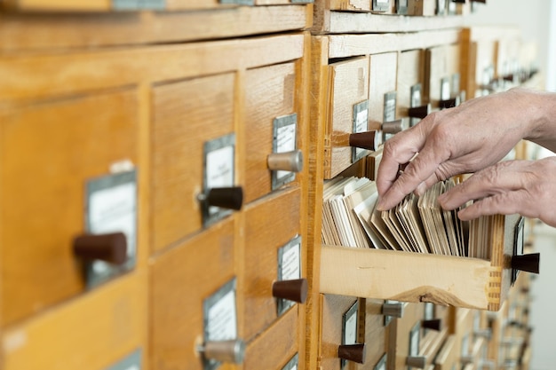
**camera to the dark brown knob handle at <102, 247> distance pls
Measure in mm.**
926 mm

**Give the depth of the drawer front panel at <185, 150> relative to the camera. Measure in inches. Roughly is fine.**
42 in

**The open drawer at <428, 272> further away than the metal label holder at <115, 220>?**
Yes

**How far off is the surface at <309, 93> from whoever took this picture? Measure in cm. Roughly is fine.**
138 cm

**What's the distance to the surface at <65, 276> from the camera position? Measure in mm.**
925 mm

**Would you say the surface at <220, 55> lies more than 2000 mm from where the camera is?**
No

